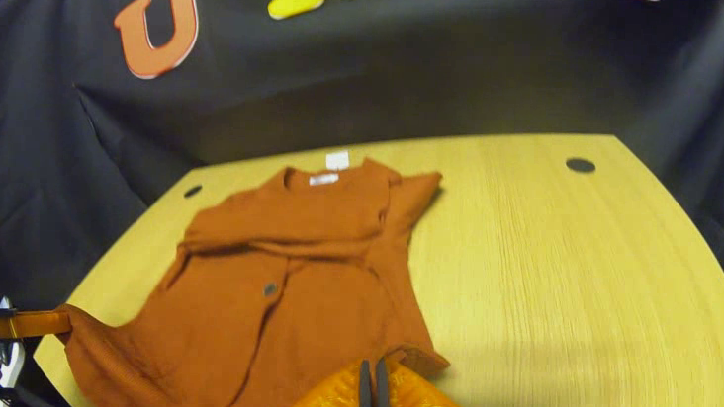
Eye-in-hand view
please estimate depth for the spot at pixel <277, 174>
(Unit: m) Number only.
0.579
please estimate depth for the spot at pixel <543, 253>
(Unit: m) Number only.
0.317
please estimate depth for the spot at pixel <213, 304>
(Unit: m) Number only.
0.349
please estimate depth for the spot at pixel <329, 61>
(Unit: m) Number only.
0.543
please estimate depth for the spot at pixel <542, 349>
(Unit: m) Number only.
0.219
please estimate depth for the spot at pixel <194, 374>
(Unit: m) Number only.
0.258
